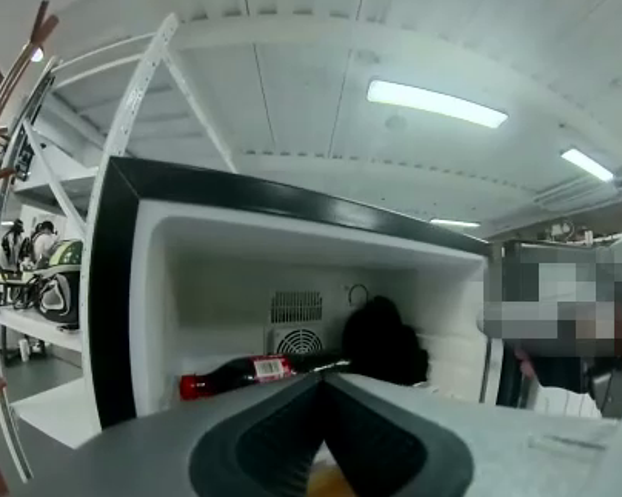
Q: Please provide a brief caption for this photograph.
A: A gripper faces an open, white-lined compartment in a room with bright ceiling lights.
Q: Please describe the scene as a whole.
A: The view looks past a dark gripper into an open compartment with a white interior and a dark frame, which holds a bottle lying on its side and a black object. White metal shelving stands to the left, and part of the area to the right is pixelated. Bright rectangular lights are mounted on the pale ceiling above.
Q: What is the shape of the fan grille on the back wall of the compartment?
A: The fan grille is round.
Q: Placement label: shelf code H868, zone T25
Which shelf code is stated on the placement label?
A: Shelf code H868.
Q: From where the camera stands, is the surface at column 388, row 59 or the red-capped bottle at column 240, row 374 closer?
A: red-capped bottle at column 240, row 374
